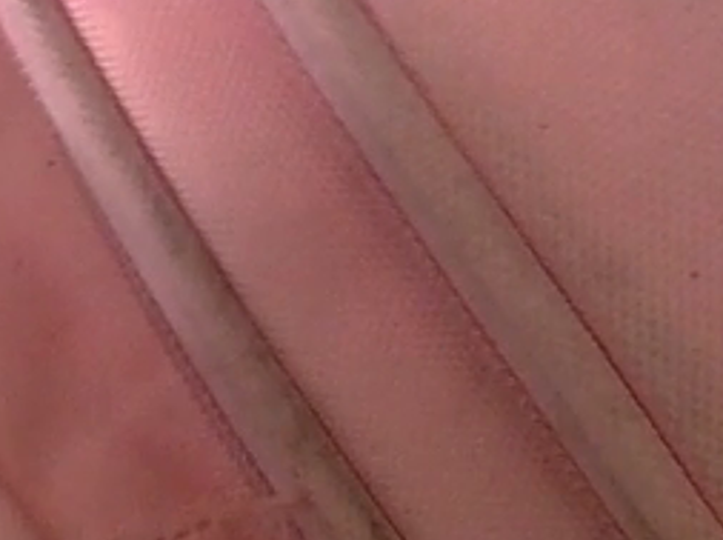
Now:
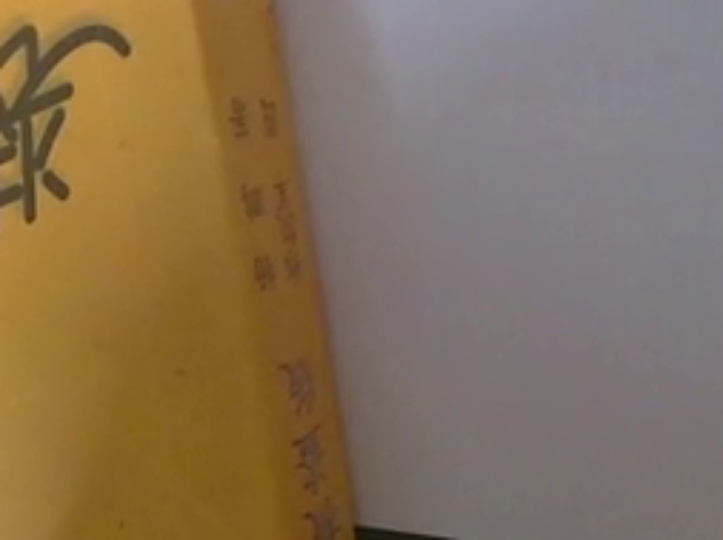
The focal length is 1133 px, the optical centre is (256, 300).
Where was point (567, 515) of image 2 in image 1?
out of view
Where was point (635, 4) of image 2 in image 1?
out of view
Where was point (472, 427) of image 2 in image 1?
out of view
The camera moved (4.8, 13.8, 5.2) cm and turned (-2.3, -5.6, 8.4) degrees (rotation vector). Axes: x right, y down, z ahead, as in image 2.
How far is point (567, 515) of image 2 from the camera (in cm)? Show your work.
Same point in image 1: out of view, so can't triangulate
Depth ≈ 8.8 cm
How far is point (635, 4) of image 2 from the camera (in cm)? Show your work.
Same point in image 1: out of view, so can't triangulate
Depth ≈ 8.1 cm
